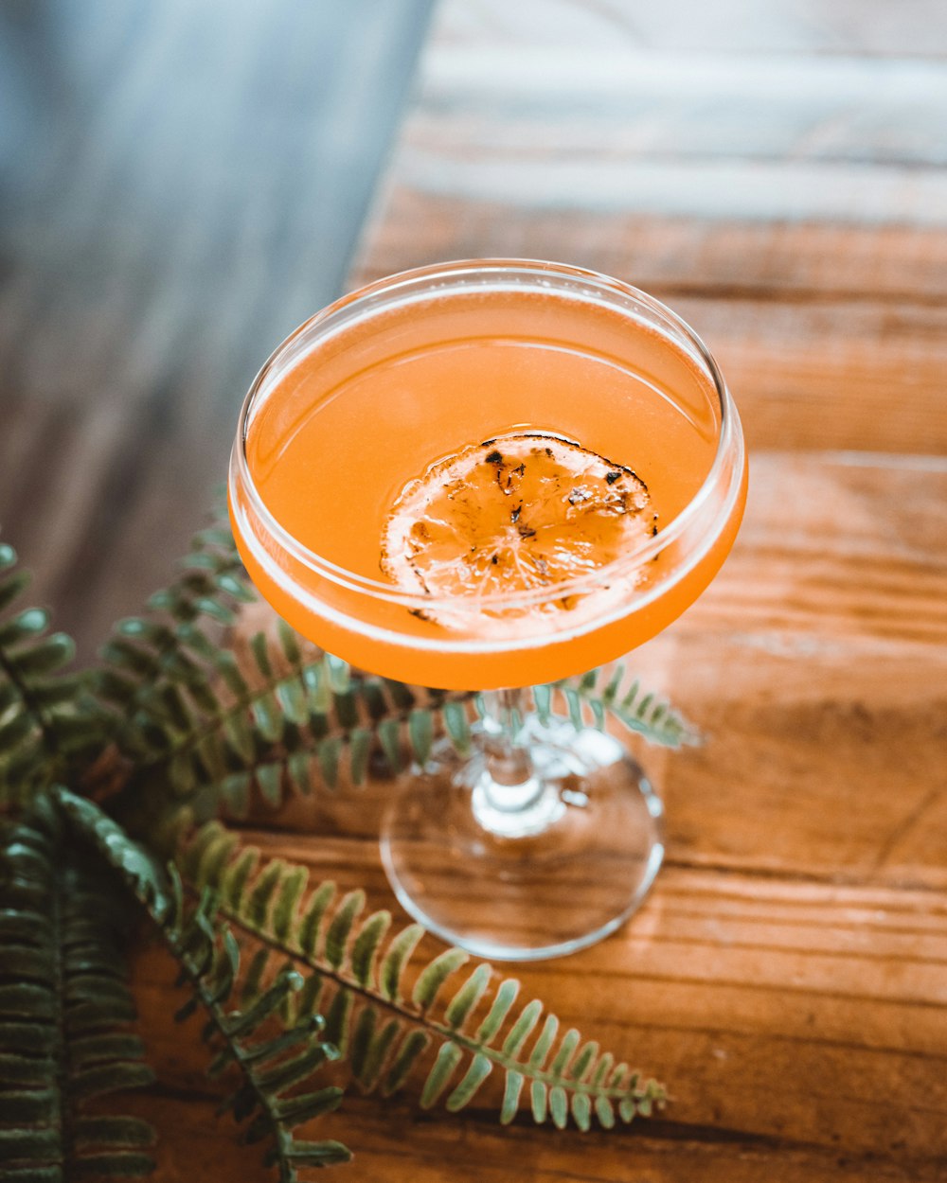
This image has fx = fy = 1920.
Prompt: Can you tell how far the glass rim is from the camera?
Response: 13.7 inches

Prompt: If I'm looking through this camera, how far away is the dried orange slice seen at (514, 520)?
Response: 15.1 inches

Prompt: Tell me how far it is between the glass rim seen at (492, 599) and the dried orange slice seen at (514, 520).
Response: 1.5 inches

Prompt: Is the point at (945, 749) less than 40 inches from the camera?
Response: yes

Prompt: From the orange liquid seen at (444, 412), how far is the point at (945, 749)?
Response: 5.5 inches

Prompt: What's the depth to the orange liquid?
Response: 16.2 inches

